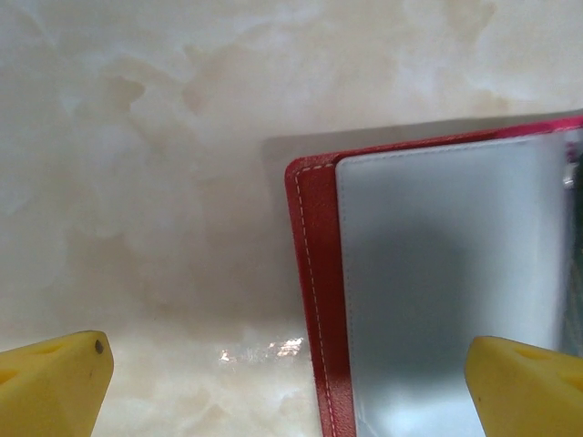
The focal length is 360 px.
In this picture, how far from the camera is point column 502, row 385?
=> 8.0 cm
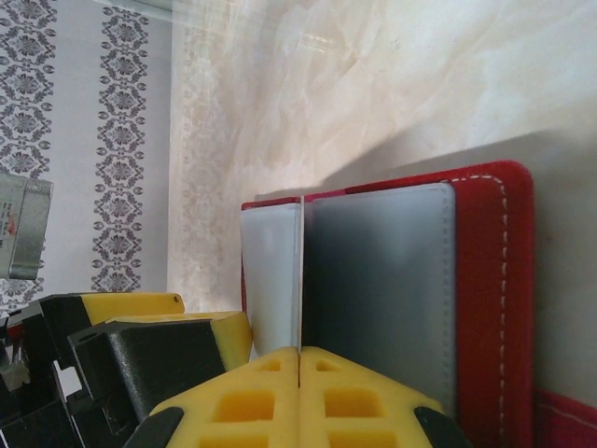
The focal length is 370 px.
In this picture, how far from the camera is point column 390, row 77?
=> 10.7 cm
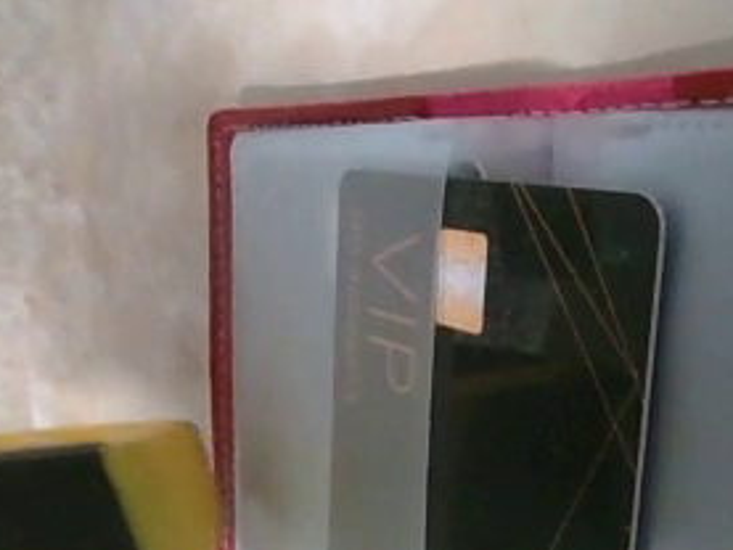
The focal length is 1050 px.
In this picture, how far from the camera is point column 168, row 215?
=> 21.7 cm
